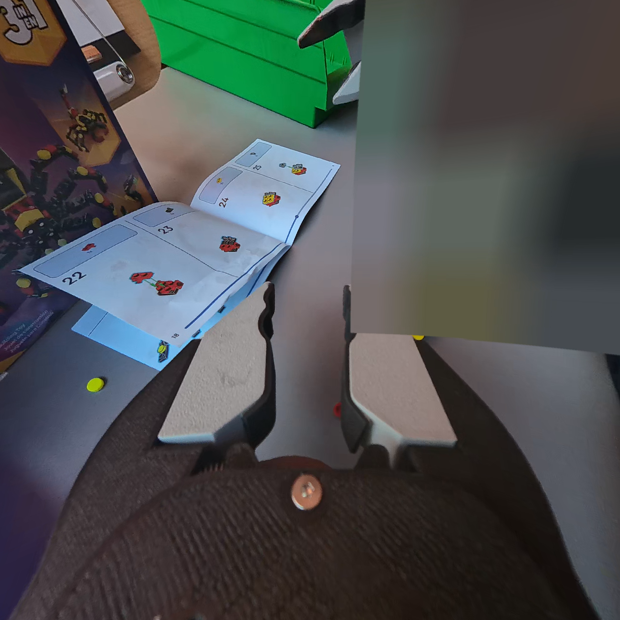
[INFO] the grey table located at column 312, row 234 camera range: 23.4 centimetres
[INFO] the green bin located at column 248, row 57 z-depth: 29.3 centimetres
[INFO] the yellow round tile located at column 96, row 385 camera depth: 15.7 centimetres
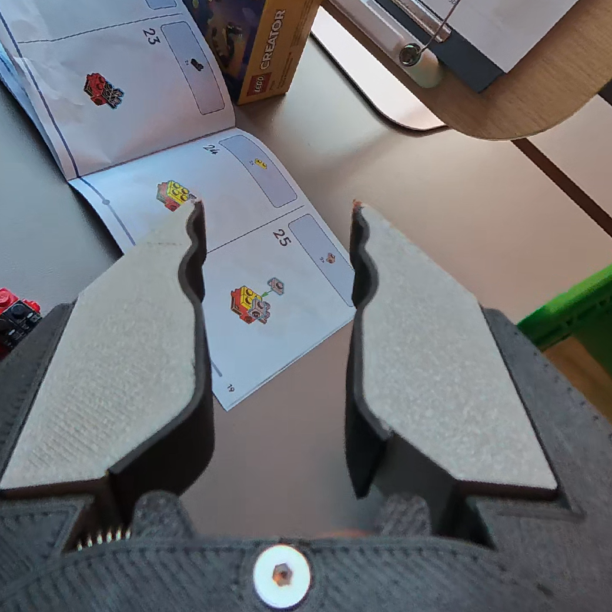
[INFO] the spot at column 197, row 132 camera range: 25.5 centimetres
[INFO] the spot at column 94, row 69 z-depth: 22.5 centimetres
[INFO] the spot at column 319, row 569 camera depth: 5.5 centimetres
